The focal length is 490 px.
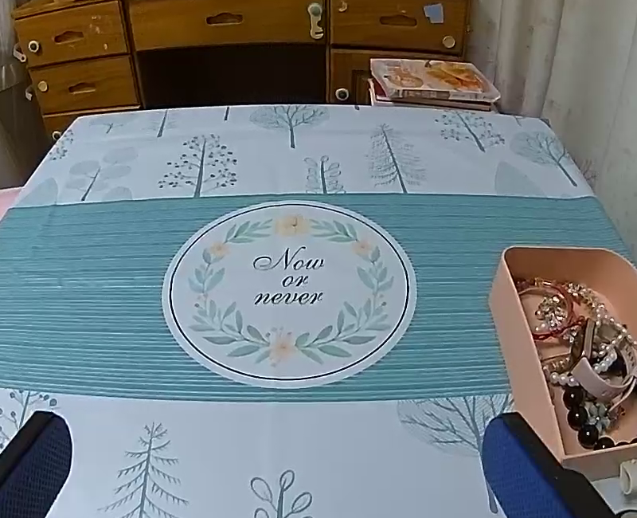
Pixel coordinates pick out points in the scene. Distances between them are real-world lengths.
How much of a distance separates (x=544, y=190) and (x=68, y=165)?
1.809 feet

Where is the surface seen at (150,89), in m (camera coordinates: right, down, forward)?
(-0.449, -0.466, 1.223)

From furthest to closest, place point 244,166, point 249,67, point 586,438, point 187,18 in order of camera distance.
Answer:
point 249,67 → point 187,18 → point 244,166 → point 586,438

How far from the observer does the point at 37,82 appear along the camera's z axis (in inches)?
44.82

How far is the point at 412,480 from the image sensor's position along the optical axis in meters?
0.272

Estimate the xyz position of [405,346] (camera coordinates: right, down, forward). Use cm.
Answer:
(6.4, 6.2, 34.7)

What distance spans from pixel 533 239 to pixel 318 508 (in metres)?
0.317

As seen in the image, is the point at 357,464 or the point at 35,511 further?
the point at 357,464

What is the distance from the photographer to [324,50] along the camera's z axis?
115.9 centimetres

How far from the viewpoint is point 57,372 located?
12.64 inches

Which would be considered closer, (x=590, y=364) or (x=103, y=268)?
(x=590, y=364)

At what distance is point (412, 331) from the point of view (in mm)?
358

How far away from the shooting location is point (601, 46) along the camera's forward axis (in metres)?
0.582

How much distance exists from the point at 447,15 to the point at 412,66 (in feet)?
0.672

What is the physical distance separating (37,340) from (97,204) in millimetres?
178

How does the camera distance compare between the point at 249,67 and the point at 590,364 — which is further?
the point at 249,67

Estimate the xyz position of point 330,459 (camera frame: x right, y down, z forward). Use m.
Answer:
(0.009, 0.122, 0.283)

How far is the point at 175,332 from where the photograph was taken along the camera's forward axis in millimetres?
352

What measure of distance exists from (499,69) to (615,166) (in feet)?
1.761

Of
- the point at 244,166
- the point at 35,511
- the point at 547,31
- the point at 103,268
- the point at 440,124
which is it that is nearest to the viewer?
the point at 35,511

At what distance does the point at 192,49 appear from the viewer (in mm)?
1228

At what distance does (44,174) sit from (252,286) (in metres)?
0.328

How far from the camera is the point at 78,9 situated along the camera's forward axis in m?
1.016
